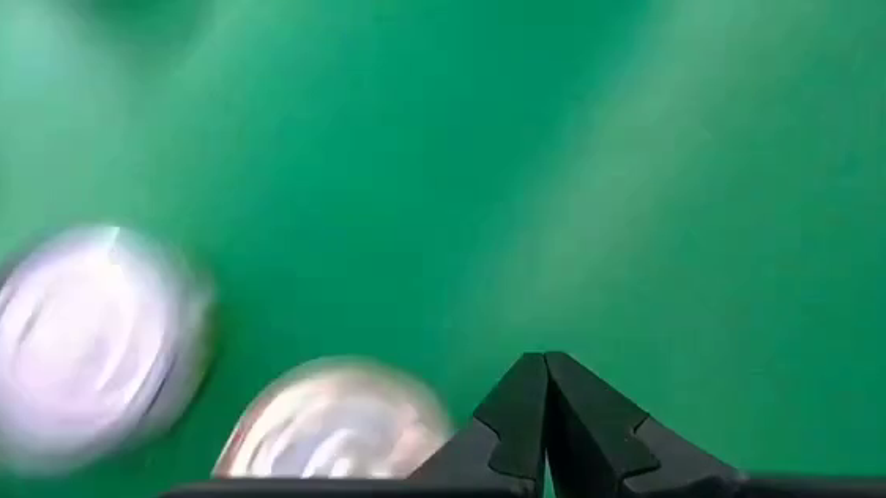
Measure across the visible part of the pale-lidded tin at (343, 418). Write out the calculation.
True size: about 9.0 cm
Opposite edges: (240, 418), (448, 418)
Size in the image = 448 - 240 = 208 px
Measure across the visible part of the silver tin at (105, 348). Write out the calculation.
True size: about 9.4 cm
Opposite edges: (105, 226), (105, 456)
Size in the image = 456 - 226 = 230 px
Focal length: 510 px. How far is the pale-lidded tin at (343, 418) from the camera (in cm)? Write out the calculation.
Distance from the camera = focal length * true size / size in the image = 510 * 9.0 / 208 = 22.1 cm
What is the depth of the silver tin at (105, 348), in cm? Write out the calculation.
Distance from the camera = focal length * true size / size in the image = 510 * 9.4 / 230 = 20.8 cm
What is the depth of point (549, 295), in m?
0.228
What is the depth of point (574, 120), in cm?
23.9
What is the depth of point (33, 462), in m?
0.220
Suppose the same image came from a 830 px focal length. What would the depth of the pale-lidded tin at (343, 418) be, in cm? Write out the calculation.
Distance from the camera = focal length * true size / size in the image = 830 * 9.0 / 208 = 35.9 cm
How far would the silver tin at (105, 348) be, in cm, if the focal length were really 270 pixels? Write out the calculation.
Distance from the camera = focal length * true size / size in the image = 270 * 9.4 / 230 = 11.0 cm
